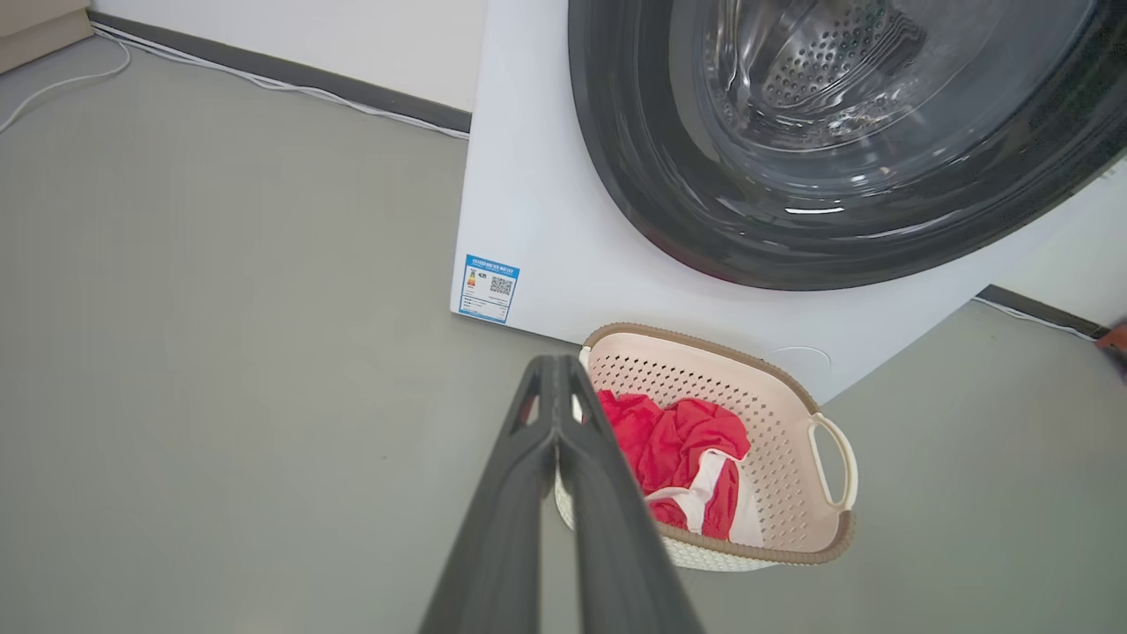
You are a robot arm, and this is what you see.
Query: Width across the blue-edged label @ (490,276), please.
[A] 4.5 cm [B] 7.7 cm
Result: B
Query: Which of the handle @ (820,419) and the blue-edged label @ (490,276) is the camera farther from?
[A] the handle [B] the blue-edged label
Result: B
